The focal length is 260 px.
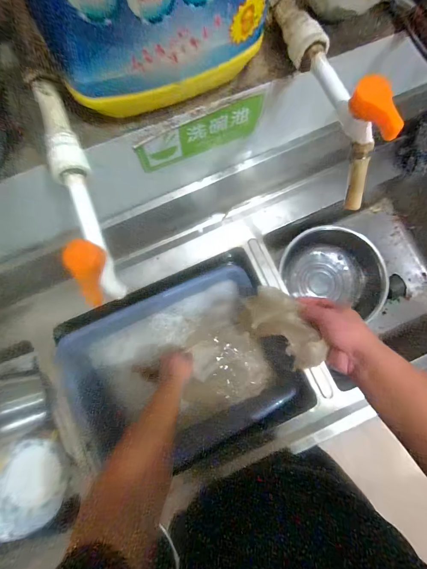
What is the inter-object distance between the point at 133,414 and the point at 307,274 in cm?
65.3

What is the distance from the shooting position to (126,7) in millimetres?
211

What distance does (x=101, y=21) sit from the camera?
217mm

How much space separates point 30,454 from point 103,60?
2.408 ft

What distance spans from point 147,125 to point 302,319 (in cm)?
35.8

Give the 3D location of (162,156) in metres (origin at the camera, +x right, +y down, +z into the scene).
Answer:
(-0.078, -0.198, 0.403)

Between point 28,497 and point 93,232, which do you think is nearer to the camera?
point 93,232

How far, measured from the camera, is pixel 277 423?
597mm

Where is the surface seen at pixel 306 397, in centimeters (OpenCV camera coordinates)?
(21.7, 26.1, 60.5)

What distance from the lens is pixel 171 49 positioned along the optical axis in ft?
0.832

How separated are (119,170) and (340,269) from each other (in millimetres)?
694

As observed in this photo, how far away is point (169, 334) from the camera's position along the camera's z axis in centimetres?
73.6

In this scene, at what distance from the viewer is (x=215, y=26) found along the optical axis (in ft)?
0.841

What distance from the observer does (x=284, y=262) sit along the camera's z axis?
2.481ft

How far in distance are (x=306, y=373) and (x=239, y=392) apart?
0.191 meters

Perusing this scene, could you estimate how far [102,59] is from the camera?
248mm

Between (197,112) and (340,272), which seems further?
(340,272)

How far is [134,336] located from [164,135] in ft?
1.647

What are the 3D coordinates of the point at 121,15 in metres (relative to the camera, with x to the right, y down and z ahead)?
(-0.076, -0.222, 0.215)

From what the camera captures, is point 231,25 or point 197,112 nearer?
point 231,25

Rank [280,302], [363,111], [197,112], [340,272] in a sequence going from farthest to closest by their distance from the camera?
1. [340,272]
2. [280,302]
3. [197,112]
4. [363,111]

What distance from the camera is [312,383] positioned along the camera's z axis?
1.985 ft

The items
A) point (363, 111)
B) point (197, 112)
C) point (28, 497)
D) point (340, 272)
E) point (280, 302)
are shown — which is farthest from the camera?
point (340, 272)
